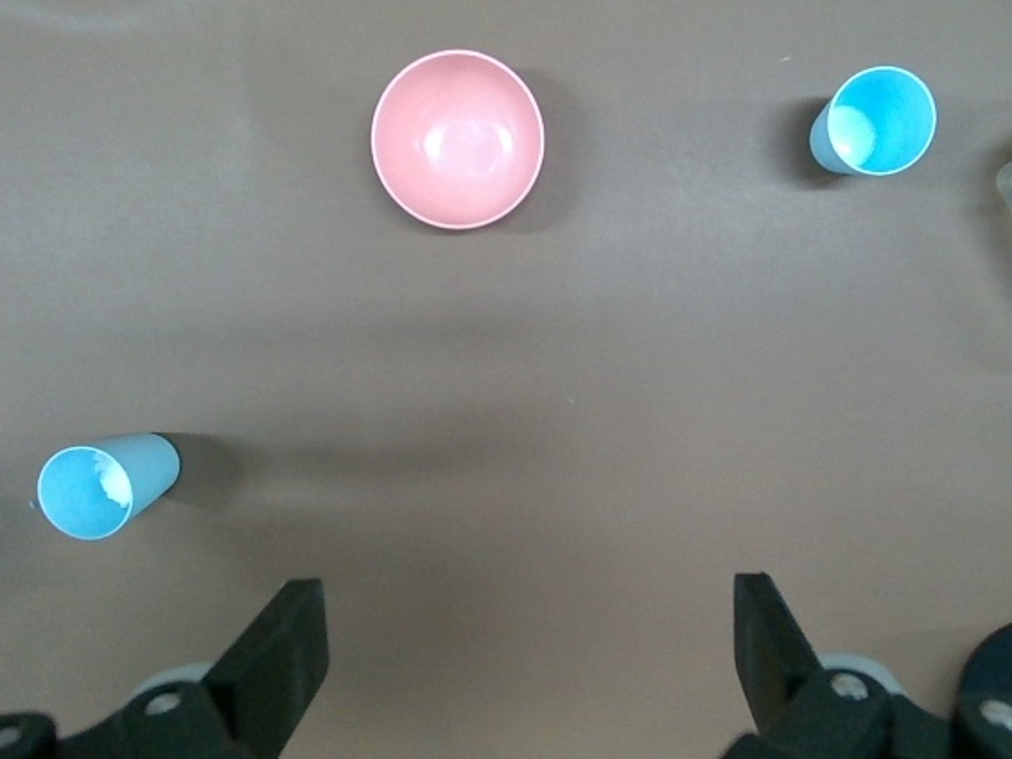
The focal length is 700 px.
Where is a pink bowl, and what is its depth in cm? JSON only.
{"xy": [456, 130], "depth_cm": 57.2}
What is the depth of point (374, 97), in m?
0.585
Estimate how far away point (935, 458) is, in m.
0.600
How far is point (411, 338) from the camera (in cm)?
60.8
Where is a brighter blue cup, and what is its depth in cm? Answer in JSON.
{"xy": [97, 485], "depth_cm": 59.9}
